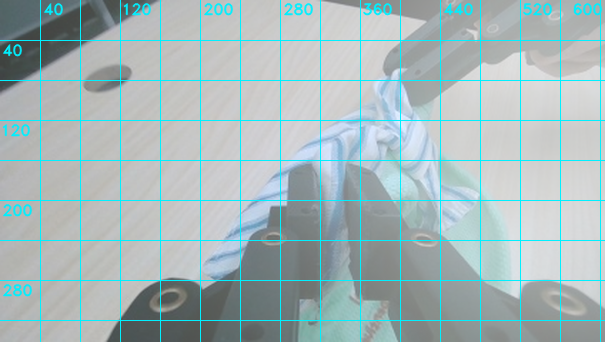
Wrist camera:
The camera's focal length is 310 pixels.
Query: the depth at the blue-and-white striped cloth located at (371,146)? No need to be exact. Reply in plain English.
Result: Around 11 centimeters.
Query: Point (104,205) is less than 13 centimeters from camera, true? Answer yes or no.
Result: No.
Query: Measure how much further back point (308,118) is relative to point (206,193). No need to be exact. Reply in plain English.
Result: That's about 5 centimeters.
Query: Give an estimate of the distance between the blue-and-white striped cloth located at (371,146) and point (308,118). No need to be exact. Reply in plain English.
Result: Roughly 17 centimeters.
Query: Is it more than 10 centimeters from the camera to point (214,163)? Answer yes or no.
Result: Yes.
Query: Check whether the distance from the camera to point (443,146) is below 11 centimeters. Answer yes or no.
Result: No.
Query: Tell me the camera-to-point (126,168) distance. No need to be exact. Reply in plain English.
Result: Close to 25 centimeters.
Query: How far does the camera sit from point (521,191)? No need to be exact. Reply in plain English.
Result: Depth: 22 centimeters.
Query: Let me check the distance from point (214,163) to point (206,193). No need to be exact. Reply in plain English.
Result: It comes to 3 centimeters.
